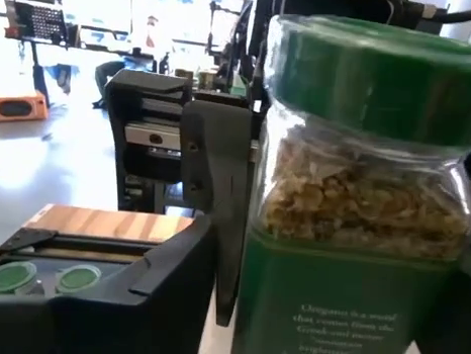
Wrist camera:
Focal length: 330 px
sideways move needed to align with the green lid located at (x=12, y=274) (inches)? left 11.1 inches
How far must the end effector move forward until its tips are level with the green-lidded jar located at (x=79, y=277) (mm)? 195 millimeters
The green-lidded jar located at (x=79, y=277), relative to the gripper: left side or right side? left
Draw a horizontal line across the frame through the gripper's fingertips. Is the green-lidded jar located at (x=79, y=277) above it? no
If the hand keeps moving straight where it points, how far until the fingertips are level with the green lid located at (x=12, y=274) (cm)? 18.9 centimeters
